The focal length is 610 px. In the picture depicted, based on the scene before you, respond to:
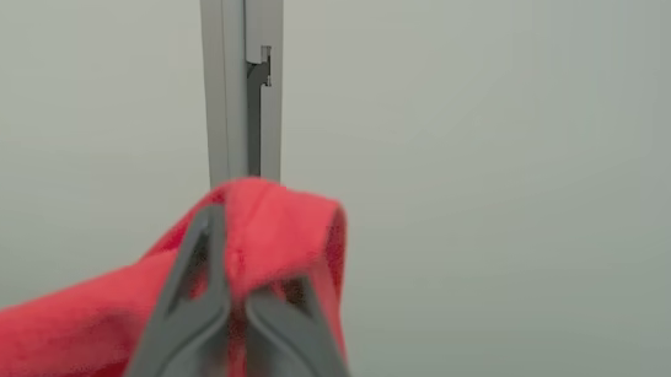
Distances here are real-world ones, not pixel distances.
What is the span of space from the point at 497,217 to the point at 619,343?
0.176 m

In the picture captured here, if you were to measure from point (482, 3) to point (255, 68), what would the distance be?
0.181 m

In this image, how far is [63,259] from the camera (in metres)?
0.580

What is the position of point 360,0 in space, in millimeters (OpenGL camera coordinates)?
(18, 143, -461)

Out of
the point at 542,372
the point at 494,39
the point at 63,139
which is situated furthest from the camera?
the point at 542,372

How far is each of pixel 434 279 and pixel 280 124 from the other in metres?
0.203

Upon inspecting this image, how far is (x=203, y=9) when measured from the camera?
470mm

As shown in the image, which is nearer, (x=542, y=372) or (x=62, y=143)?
(x=62, y=143)

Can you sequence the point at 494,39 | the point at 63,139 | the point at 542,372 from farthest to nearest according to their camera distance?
1. the point at 542,372
2. the point at 63,139
3. the point at 494,39

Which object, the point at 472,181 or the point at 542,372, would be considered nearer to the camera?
the point at 472,181

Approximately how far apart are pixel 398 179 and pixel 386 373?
22.0 cm

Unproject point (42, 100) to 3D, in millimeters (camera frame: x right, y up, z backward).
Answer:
(-262, 80, -505)

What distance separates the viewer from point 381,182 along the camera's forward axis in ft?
1.734

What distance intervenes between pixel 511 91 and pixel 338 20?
0.145 meters

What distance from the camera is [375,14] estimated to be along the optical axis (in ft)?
1.529

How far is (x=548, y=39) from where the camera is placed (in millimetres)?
469

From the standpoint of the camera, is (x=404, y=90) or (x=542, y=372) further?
(x=542, y=372)

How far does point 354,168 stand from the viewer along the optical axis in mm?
524

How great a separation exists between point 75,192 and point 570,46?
0.440 metres

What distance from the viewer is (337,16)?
46.8 centimetres

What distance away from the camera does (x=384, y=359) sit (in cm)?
61.6

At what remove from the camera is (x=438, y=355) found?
60.9 centimetres

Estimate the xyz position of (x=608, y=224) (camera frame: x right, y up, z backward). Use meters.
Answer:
(0.224, -0.029, -0.534)
